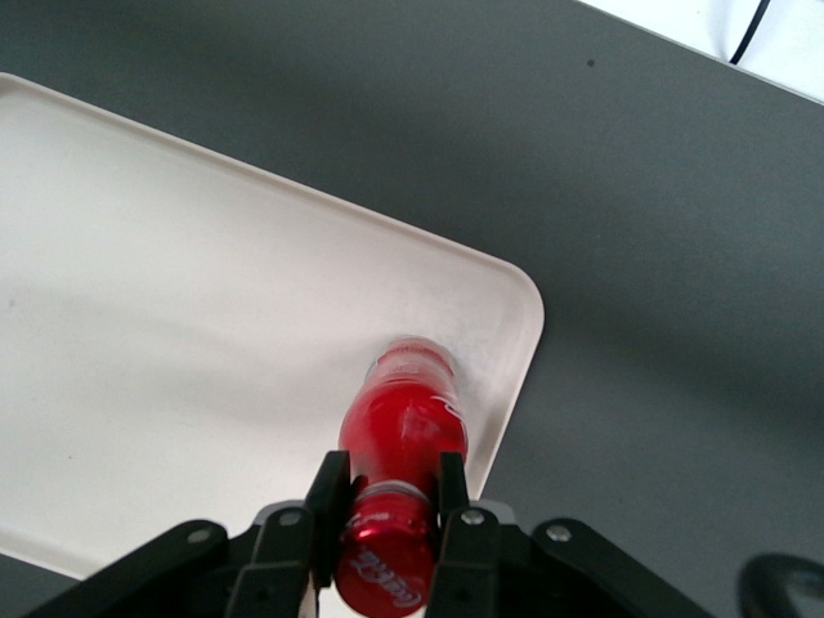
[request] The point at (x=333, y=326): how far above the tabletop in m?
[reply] About 0.000 metres.
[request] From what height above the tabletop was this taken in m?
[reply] About 0.312 metres.
